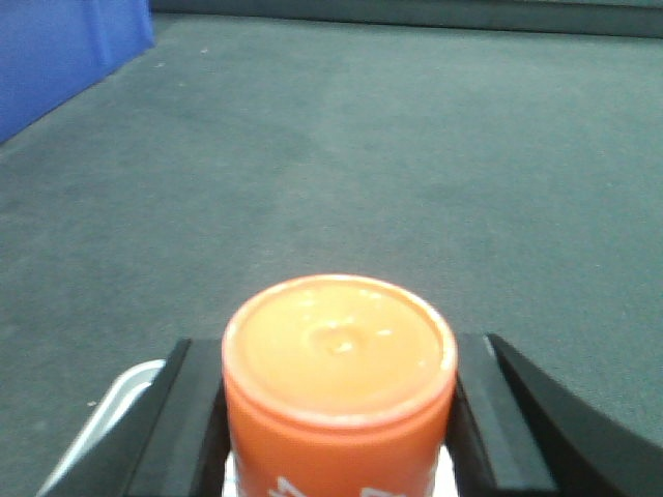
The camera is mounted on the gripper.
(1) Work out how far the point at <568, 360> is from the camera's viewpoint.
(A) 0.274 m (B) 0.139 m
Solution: (A)
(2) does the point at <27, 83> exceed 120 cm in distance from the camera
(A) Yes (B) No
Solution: (B)
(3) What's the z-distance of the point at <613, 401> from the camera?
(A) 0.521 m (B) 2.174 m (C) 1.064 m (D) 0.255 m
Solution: (D)
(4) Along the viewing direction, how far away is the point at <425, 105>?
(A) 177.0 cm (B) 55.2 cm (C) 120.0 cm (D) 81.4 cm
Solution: (B)
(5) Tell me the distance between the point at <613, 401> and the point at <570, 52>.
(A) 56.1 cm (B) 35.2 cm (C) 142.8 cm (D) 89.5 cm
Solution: (A)
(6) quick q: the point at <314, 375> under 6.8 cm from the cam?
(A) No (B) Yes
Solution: (A)
